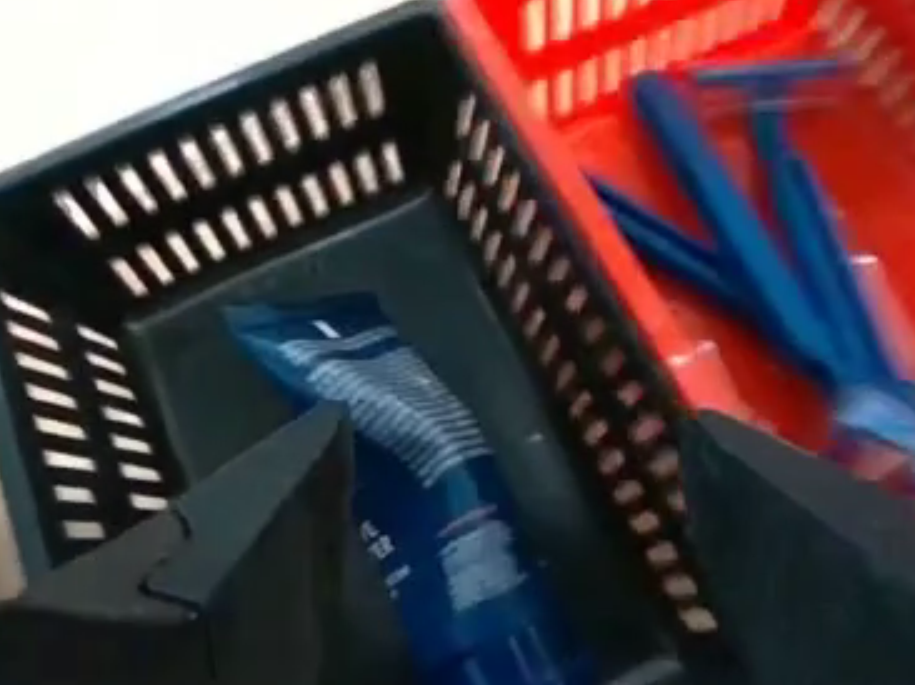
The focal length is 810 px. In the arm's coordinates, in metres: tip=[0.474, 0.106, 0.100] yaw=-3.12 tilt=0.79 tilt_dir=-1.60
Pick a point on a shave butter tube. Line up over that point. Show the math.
Shave butter tube: at (506, 668)
Spot straight below the gripper: (488, 507)
Error right in the image: about 0.002 m
Error up in the image: about -0.028 m
Image right, in the arm's axes = (cos(yaw), sin(yaw)) = (cos(-3.12), sin(-3.12)) = (-1.000, -0.022)
Image up, in the arm's axes = (-sin(yaw), cos(yaw)) = (0.022, -1.000)
Move = error right * image right + error up * image up = 0.002 * (-1.000, -0.022) + (-0.028) * (0.022, -1.000) = (-0.003, 0.028) m
New position = tip + move = (0.474, 0.106) + (-0.003, 0.028) = (0.471, 0.134) m
Length of the move = sqrt((-0.003)^2 + 0.028^2) = 0.028 m
Already lined up (within 0.02 m)? 0.028 >= 0.02, so no
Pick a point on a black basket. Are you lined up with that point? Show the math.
Black basket: at (333, 176)
Spot straight below the gripper: (488, 507)
Error right in the image: about -0.034 m
Error up in the image: about 0.080 m
Image right, in the arm's axes = (cos(yaw), sin(yaw)) = (cos(-3.12), sin(-3.12)) = (-1.000, -0.022)
Image up, in the arm's axes = (-sin(yaw), cos(yaw)) = (0.022, -1.000)
Move = error right * image right + error up * image up = -0.034 * (-1.000, -0.022) + 0.080 * (0.022, -1.000) = (0.036, -0.079) m
New position = tip + move = (0.474, 0.106) + (0.036, -0.079) = (0.510, 0.027) m
Length of the move = sqrt(0.036^2 + (-0.079)^2) = 0.087 m
Lined up (within 0.02 m)? 0.087 >= 0.02, so no
